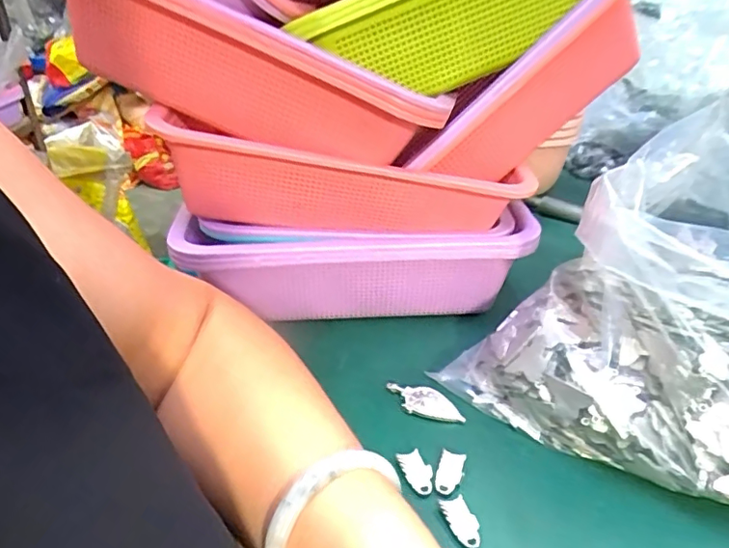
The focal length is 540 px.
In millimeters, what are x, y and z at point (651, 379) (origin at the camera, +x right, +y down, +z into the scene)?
(175, 64, 330)

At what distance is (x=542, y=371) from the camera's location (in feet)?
1.170

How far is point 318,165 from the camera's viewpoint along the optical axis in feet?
1.280

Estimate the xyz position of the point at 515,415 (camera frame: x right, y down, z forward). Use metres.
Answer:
(0.104, 0.097, 0.374)

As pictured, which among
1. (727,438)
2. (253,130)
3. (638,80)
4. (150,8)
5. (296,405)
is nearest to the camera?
(296,405)

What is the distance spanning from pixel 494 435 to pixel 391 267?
0.147 metres

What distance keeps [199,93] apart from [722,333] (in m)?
0.379

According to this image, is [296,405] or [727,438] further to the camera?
[727,438]

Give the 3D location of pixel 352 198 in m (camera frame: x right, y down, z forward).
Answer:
(-0.009, -0.058, 0.416)

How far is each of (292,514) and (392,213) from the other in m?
0.265

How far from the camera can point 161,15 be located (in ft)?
1.179

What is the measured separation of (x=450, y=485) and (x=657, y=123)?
0.643m

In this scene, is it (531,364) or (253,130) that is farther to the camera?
(253,130)

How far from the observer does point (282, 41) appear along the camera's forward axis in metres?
0.341

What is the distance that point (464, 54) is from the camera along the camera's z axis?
374mm

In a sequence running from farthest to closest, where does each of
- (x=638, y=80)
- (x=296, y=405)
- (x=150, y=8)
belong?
1. (x=638, y=80)
2. (x=150, y=8)
3. (x=296, y=405)

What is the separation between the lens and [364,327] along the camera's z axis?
1.569 ft

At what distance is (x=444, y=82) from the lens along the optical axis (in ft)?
1.301

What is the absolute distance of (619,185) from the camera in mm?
359

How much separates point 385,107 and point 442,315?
0.205 metres

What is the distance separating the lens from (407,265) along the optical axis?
16.93 inches

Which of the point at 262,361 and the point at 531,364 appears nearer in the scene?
the point at 262,361

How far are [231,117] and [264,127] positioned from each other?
0.083ft
